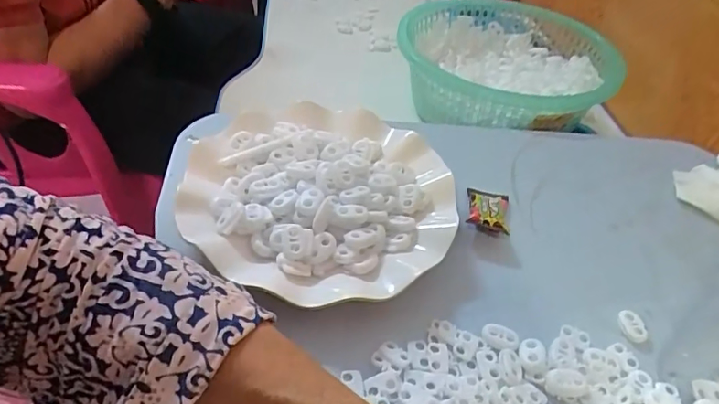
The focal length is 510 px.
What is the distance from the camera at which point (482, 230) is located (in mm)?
371

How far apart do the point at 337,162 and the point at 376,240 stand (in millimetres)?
69

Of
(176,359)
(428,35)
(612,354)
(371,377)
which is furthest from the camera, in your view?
(428,35)

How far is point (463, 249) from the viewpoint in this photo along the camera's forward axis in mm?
343

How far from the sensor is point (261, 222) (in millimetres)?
329

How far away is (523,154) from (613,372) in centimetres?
19.9

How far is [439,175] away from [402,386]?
15.9cm

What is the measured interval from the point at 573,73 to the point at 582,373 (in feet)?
1.237

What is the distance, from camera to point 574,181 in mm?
433

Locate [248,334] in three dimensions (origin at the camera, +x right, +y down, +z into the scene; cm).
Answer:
(-5.0, 5.9, 23.2)

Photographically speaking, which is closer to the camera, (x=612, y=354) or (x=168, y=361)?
(x=168, y=361)

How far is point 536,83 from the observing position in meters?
0.552

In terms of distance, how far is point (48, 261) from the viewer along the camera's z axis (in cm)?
24.1

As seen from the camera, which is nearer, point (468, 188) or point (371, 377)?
point (371, 377)

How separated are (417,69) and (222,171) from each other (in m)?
0.290

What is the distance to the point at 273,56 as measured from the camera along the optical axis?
68.5 cm

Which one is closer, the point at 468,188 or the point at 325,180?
the point at 325,180

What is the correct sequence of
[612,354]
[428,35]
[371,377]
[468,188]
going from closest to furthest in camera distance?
[371,377] < [612,354] < [468,188] < [428,35]

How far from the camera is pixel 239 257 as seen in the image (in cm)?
31.3

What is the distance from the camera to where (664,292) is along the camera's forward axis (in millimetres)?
358

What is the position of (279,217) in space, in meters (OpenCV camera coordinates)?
(-0.052, 0.010, 0.334)

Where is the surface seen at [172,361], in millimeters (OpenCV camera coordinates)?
(-82, 70, 225)

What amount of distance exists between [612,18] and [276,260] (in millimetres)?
672
